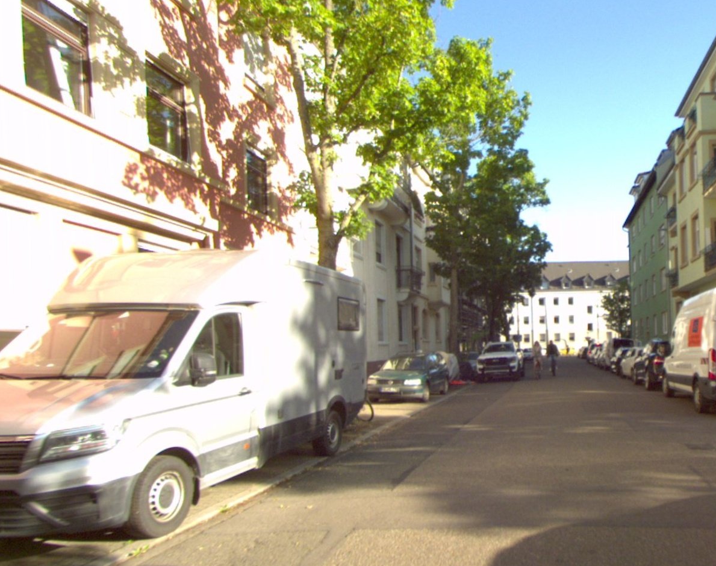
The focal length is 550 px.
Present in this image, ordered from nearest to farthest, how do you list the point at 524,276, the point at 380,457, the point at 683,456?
1. the point at 683,456
2. the point at 380,457
3. the point at 524,276

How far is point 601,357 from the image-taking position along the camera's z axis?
32.5 metres

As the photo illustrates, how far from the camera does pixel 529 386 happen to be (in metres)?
20.4

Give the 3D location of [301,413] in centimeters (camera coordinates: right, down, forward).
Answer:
(-68, 175, 767)

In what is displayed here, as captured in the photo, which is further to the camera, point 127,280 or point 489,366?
point 489,366

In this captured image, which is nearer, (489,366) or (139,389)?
(139,389)

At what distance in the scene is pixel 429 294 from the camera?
32836 mm

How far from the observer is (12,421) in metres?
5.08

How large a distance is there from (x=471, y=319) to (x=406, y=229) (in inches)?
659

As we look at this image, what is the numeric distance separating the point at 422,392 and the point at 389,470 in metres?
7.92

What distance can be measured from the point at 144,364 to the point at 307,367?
6.21ft

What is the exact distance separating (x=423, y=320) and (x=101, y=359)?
25.0 meters

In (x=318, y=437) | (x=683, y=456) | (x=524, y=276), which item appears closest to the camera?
(x=683, y=456)

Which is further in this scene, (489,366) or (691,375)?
(489,366)

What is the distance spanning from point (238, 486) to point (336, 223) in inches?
281

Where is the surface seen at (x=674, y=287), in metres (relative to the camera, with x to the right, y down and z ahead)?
(16.86, -0.03, 26.40)

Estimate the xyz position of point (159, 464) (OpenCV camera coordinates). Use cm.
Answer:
(-165, 161, 532)

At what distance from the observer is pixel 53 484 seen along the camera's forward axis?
4.67 m

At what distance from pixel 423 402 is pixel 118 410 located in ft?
37.3

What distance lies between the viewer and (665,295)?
33.0 meters

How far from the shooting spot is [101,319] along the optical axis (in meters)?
6.28

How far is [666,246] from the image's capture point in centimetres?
3230

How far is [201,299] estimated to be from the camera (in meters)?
6.27
